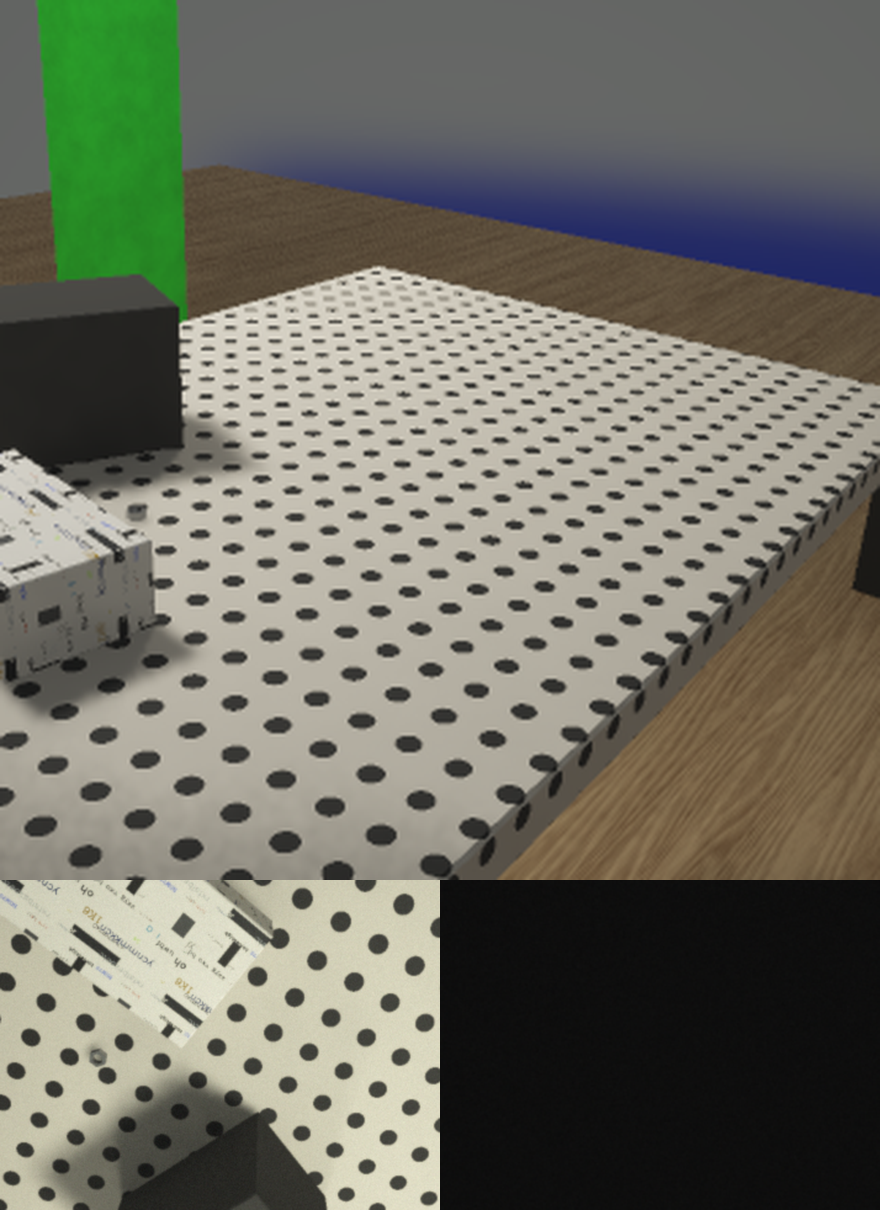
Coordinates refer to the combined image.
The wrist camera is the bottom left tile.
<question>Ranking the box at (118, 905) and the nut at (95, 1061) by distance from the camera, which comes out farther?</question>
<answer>Ranking the box at (118, 905) and the nut at (95, 1061) by depth, the farther comes out as the nut.</answer>
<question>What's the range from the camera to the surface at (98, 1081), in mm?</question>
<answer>The surface at (98, 1081) lies at roughly 411 millimeters from the camera.</answer>
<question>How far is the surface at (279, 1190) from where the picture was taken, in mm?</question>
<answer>The z-distance from the camera to the surface at (279, 1190) is 355 millimeters.</answer>
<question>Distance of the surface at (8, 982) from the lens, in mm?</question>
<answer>As far as I can tell, the surface at (8, 982) is 392 millimeters from the camera.</answer>
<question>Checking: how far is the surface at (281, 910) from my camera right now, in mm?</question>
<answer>The surface at (281, 910) appears at a camera distance of 366 millimeters.</answer>
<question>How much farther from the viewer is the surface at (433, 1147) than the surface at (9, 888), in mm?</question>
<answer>Compared with the surface at (9, 888), the surface at (433, 1147) is farther from the lens by 86 millimeters.</answer>
